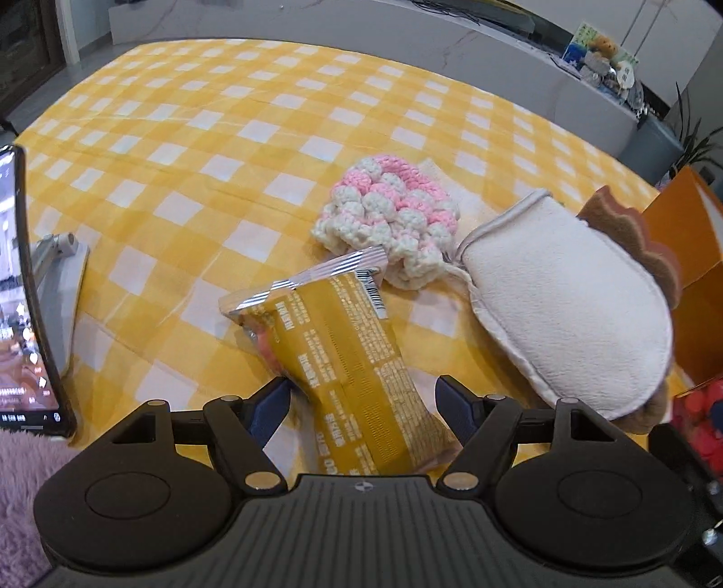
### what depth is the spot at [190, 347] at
175 millimetres

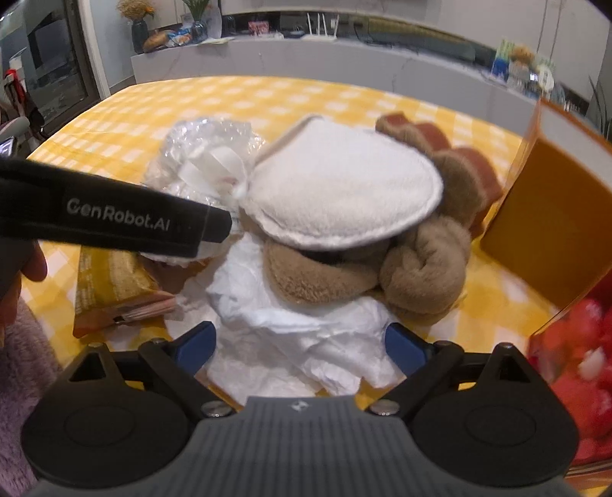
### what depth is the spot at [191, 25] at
1500 millimetres

